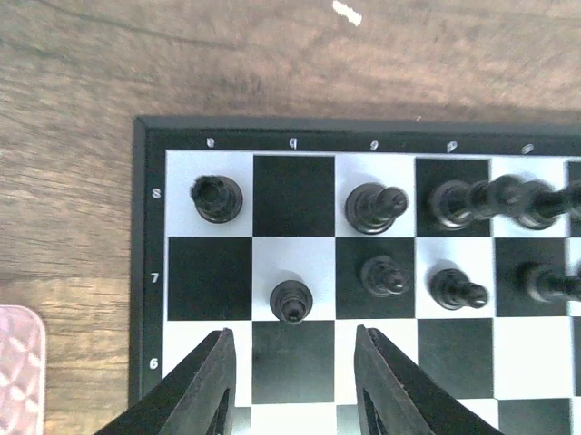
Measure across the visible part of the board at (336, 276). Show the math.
Actual size ≈ 14.9 cm
Edges: (131, 274), (515, 278)
Size in pixels = √((515 − 131)² + (278 − 274)²) = 384 px
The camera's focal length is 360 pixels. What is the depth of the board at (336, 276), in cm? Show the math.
Depth = focal length × actual size ÷ size in pixels = 360 × 14.9 ÷ 384 = 14.0 cm
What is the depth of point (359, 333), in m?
0.09
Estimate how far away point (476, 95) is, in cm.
16.0
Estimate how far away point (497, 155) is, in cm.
14.2
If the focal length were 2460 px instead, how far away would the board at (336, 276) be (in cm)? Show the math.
Depth = focal length × actual size ÷ size in pixels = 2460 × 14.9 ÷ 384 = 95.5 cm
